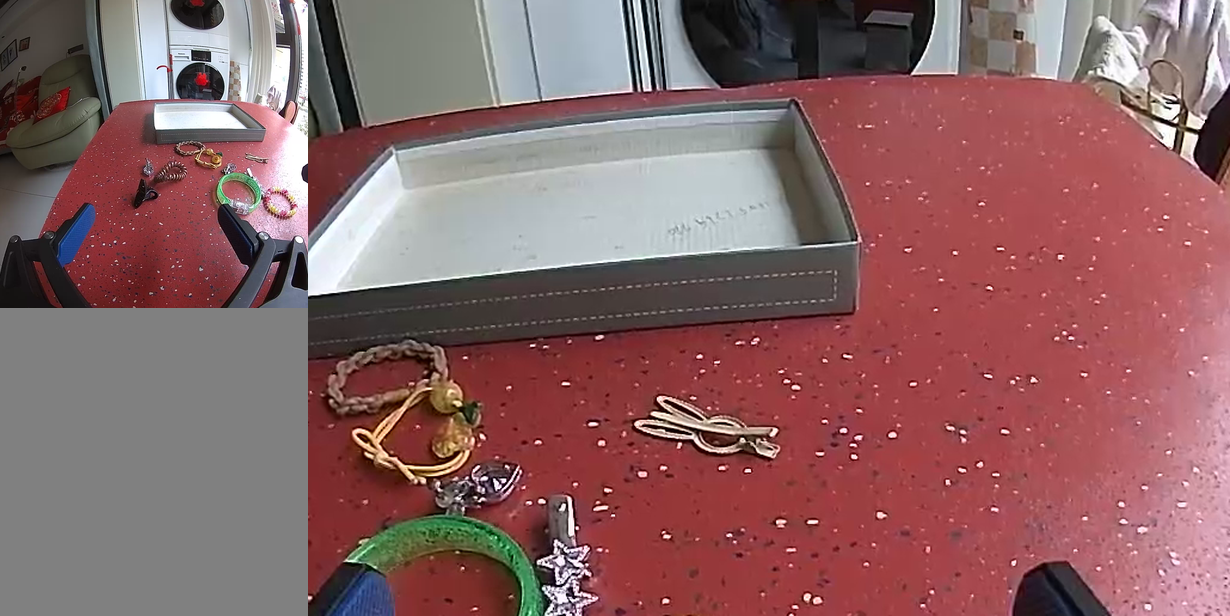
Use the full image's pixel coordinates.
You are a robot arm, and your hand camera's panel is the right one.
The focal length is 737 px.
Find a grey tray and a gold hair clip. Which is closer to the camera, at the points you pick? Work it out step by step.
Grey tray: pixel (566, 297), depth ≈ 32.4 cm
Gold hair clip: pixel (710, 431), depth ≈ 27.7 cm
Depths: 27.7 < 32.4
Answer: gold hair clip
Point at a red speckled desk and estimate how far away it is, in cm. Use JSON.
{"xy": [1140, 383], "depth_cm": 27.8}
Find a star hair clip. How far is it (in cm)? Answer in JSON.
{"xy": [569, 592], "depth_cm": 21.6}
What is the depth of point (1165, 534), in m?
0.216
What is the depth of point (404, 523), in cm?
23.5
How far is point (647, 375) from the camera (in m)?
0.312
